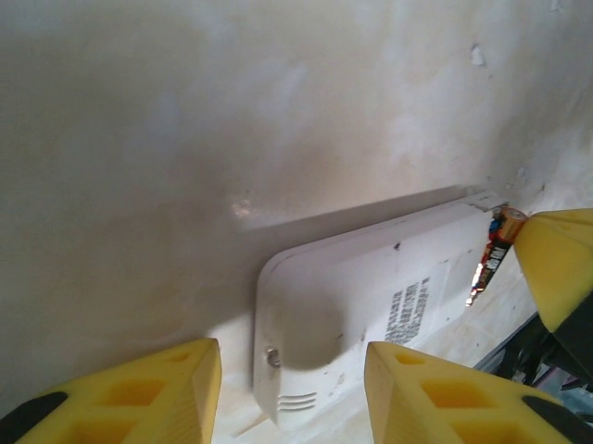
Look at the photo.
Input: Tell me if the remote at (x=370, y=305) is nearer to the camera than 20 cm. Reply YES or NO.
Output: YES
Input: At what distance from the camera does point (x=187, y=384) appear? In centimeters, please. Number only.
Output: 6.8
Input: Compute the depth of point (x=509, y=383) in camera coordinates. In centimeters, please. Number only.
Output: 6.9
Input: How distant is point (x=509, y=383) from the remote at (x=370, y=305)? In centimeters, please. Number only.
Output: 3.7
Input: I'm trying to figure out if point (x=461, y=235) or point (x=177, y=378) is closer to the camera. Which?
Output: point (x=177, y=378)
Input: Depth reading at point (x=69, y=369)? In centimeters, please. Number only.
Output: 7.4
